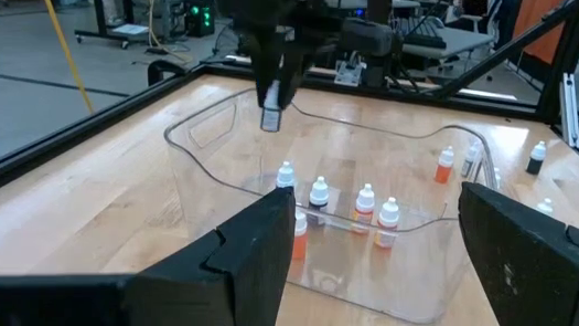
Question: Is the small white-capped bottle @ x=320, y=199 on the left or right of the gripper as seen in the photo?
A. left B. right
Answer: A. left

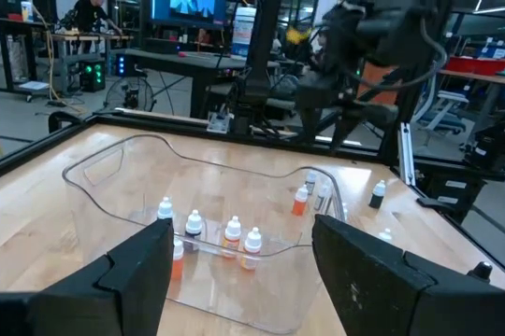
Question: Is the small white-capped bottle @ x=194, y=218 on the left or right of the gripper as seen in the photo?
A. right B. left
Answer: B. left

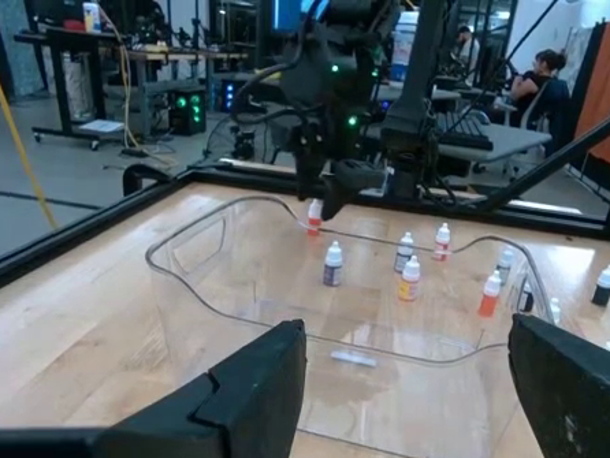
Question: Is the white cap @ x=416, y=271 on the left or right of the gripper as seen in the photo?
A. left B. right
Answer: B. right

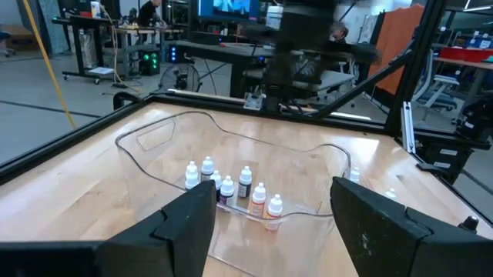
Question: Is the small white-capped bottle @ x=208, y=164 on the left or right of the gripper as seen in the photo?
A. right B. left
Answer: B. left

